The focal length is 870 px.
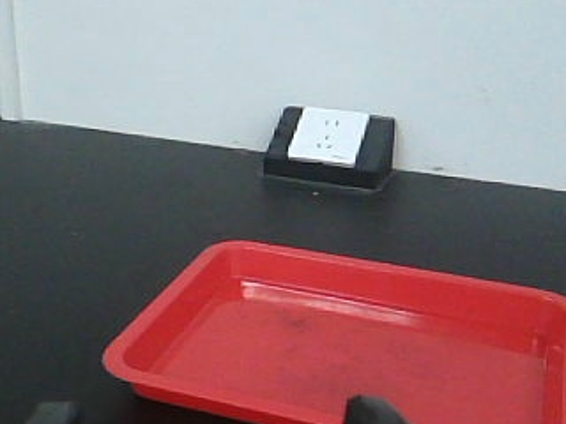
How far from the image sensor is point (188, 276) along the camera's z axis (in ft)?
2.513

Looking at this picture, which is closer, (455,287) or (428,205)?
(455,287)

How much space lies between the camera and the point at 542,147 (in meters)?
1.111

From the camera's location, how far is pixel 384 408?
112mm

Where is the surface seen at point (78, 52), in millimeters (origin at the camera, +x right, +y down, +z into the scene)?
(-298, -233, 1261)

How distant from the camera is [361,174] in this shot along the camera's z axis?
1.087 m

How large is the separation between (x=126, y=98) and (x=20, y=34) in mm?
189

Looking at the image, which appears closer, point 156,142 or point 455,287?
point 455,287

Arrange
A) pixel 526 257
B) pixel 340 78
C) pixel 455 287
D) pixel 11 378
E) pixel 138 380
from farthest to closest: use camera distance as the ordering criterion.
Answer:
pixel 340 78 > pixel 526 257 > pixel 455 287 > pixel 11 378 > pixel 138 380

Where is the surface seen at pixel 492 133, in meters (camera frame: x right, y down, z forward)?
(0.260, -0.098, 1.123)

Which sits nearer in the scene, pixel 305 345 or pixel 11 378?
pixel 11 378

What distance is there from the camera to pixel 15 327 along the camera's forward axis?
73.3 cm

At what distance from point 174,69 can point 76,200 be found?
29.2 centimetres

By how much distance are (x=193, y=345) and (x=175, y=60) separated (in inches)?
23.64

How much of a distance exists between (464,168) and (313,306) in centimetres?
43.5

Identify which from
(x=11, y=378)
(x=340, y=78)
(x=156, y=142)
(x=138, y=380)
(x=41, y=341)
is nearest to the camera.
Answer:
(x=138, y=380)

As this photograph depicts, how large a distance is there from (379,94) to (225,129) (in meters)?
0.224

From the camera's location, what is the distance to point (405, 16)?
3.620 feet

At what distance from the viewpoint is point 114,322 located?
748 mm

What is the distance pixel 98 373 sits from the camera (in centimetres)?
67.3

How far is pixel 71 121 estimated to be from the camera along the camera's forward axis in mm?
1306

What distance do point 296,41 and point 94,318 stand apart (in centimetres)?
54.5

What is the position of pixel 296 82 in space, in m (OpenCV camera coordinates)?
(0.016, -0.173, 1.176)
